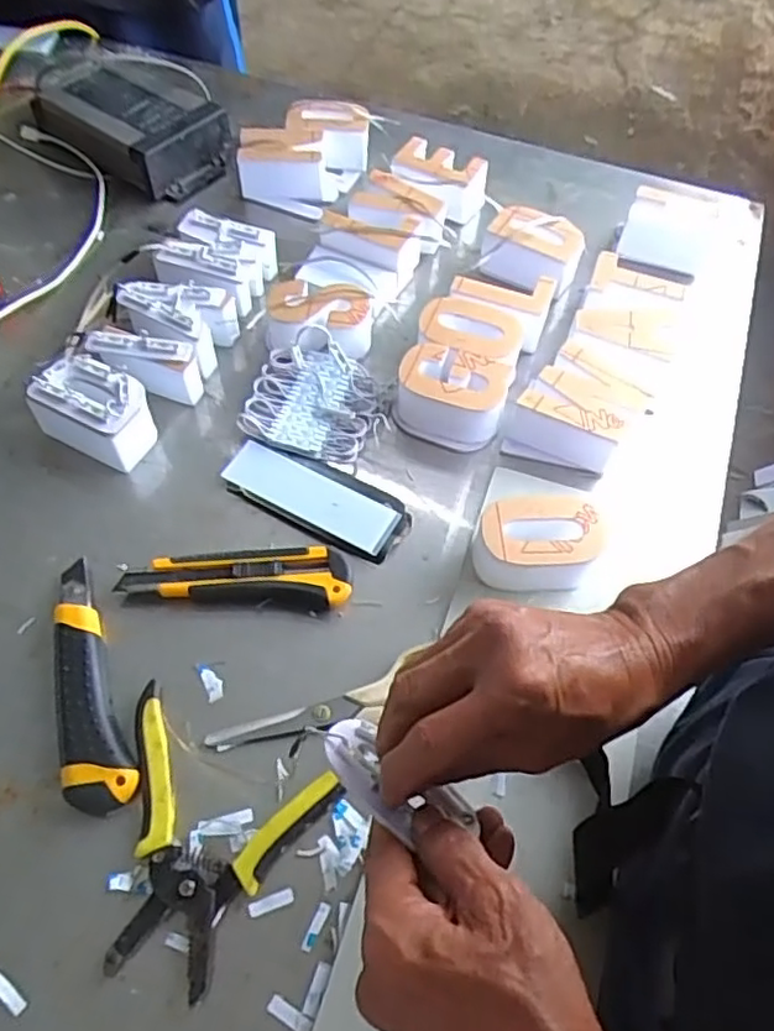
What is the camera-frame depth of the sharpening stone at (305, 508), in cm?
56.1
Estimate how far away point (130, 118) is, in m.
0.748
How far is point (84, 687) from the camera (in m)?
0.466
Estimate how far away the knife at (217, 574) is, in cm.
52.0
